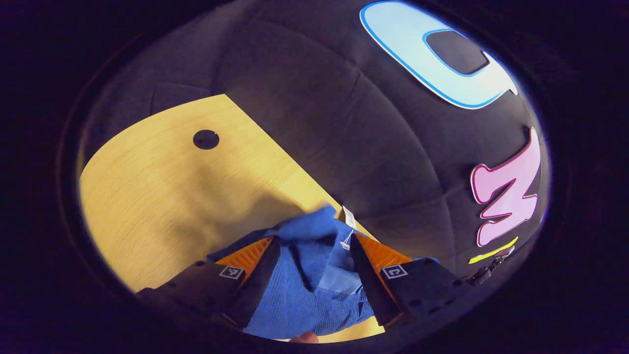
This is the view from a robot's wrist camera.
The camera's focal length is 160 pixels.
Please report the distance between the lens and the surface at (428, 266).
Roughly 0.066 m.
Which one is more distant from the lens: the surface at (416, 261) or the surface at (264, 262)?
The surface at (264, 262), it's more distant.
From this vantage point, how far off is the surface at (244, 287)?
Looks like 0.061 m.
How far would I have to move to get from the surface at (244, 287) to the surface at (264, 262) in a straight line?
Approximately 0.039 m.
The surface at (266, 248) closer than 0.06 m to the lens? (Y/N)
N
